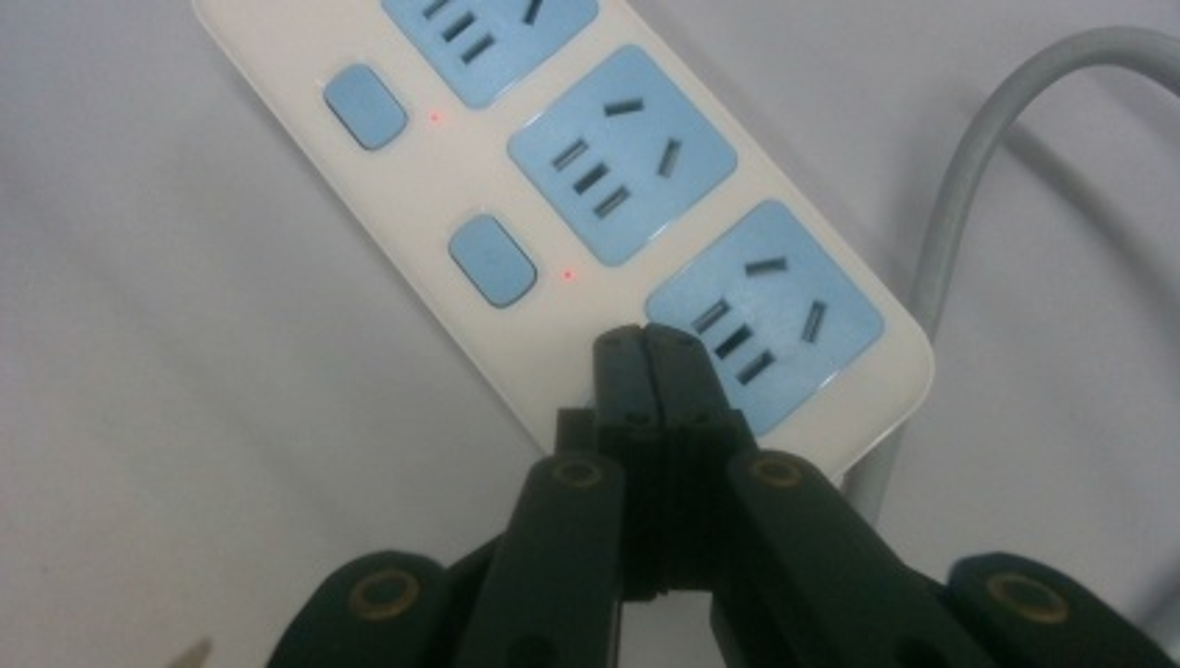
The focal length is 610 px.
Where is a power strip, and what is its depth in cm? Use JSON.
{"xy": [574, 204], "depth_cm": 11.9}
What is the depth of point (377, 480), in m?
0.146
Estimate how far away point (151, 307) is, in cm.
15.2
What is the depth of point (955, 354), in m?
0.143
